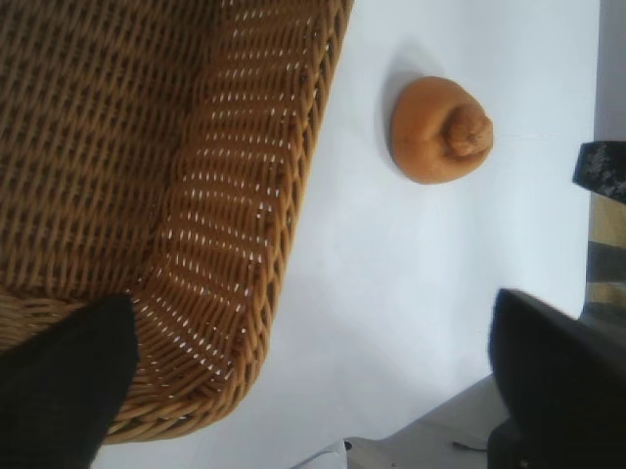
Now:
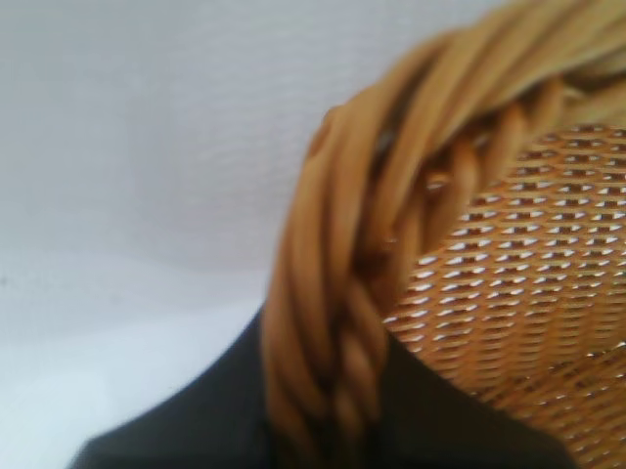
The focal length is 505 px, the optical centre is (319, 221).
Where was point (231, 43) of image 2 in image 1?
out of view
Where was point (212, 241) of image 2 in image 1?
out of view
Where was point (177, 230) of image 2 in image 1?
out of view
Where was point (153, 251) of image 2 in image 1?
out of view
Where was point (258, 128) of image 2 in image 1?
out of view
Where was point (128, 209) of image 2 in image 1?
out of view
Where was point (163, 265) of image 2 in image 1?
out of view
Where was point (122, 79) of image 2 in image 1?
out of view
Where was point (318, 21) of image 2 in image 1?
out of view
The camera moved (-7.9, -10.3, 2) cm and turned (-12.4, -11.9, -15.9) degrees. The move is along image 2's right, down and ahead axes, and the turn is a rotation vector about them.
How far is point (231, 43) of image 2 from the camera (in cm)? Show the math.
In image 1: out of view, so can't triangulate
Depth ≈ 18.3 cm
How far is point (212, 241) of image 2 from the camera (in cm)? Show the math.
In image 1: out of view, so can't triangulate
Depth ≈ 21.6 cm
